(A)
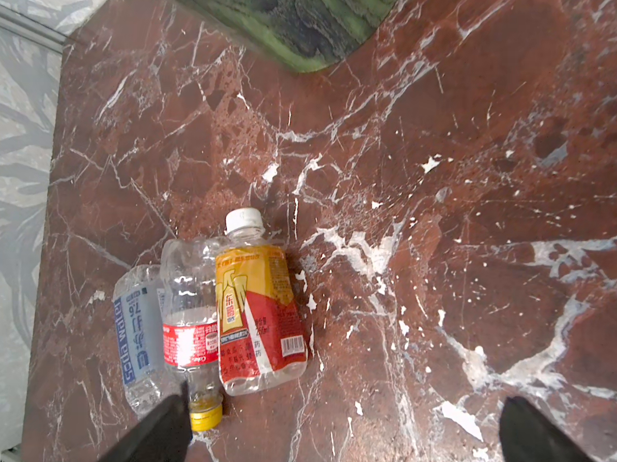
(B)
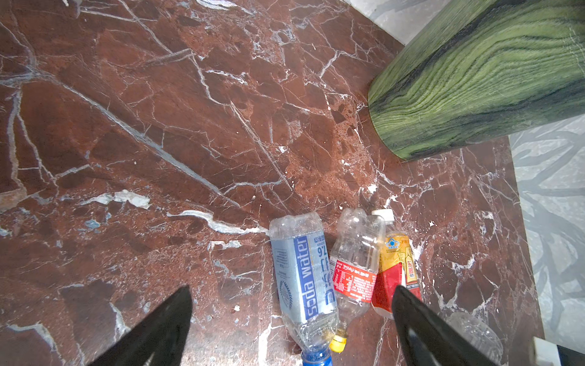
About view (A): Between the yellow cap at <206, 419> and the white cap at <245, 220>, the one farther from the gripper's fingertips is the yellow cap.
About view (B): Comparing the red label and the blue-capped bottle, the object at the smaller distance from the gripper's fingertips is the blue-capped bottle.
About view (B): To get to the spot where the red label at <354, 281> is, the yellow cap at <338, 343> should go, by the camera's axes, 1.8 centimetres to the right, 7.0 centimetres up and 0.2 centimetres back.
